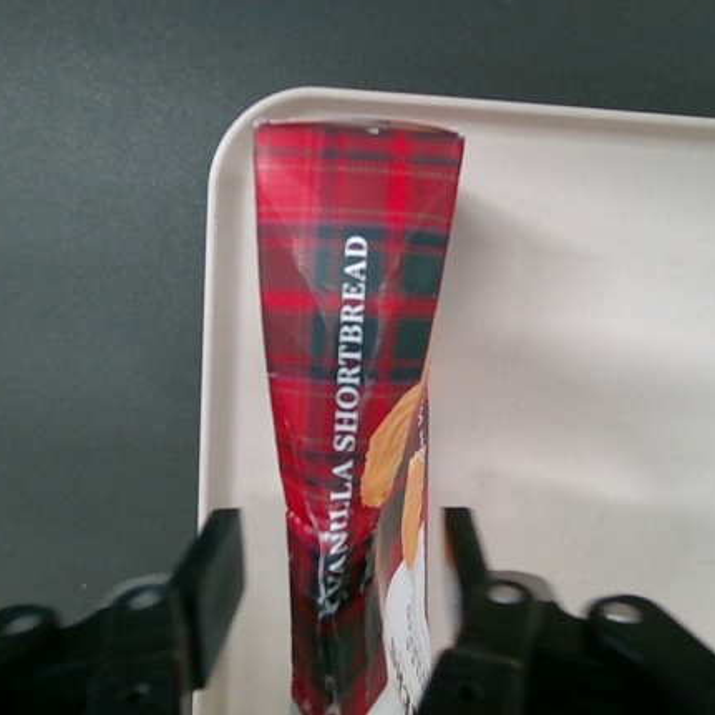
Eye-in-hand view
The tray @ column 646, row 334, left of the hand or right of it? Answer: right
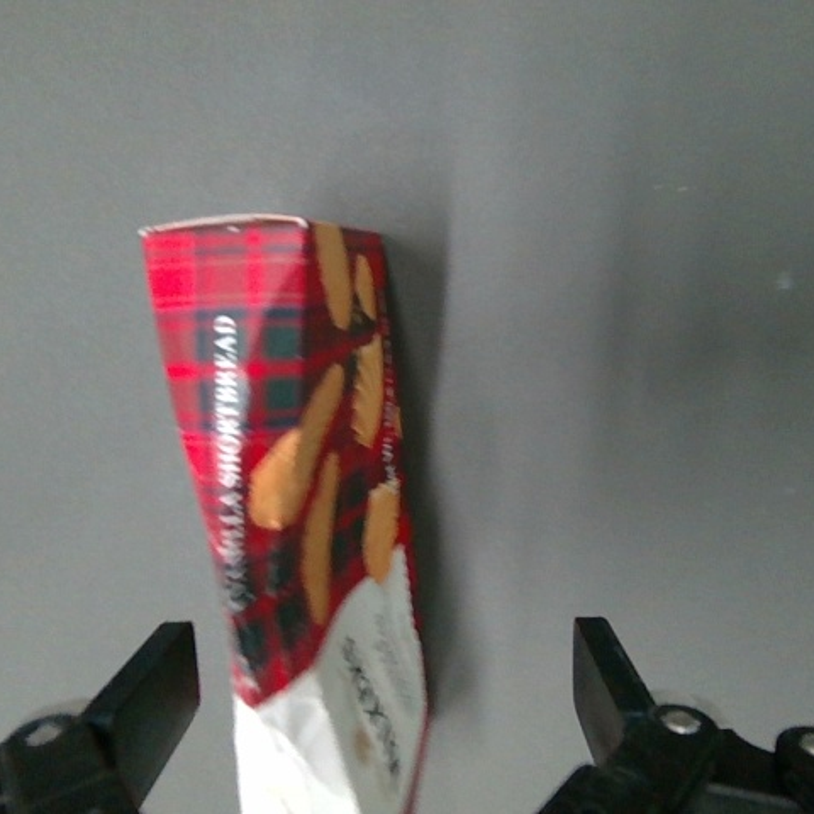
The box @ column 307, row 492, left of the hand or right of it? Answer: left
